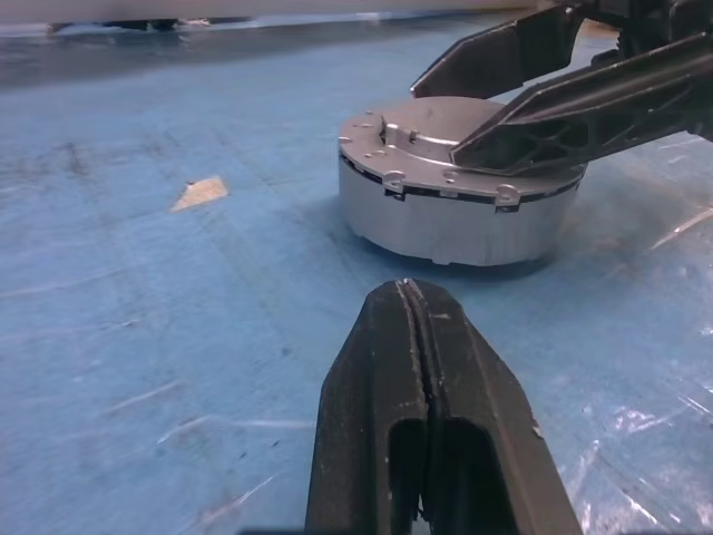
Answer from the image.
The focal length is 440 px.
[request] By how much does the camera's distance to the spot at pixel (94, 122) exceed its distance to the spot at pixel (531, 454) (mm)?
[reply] 245
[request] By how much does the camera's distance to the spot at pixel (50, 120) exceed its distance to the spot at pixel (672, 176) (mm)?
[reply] 82
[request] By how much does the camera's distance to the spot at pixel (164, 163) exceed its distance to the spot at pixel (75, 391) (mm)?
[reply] 127
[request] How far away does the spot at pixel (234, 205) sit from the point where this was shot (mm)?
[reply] 201
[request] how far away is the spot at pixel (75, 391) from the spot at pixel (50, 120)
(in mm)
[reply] 273
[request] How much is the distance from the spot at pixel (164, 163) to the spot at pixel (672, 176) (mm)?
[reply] 271
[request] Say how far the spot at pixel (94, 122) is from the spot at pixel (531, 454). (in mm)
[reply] 345
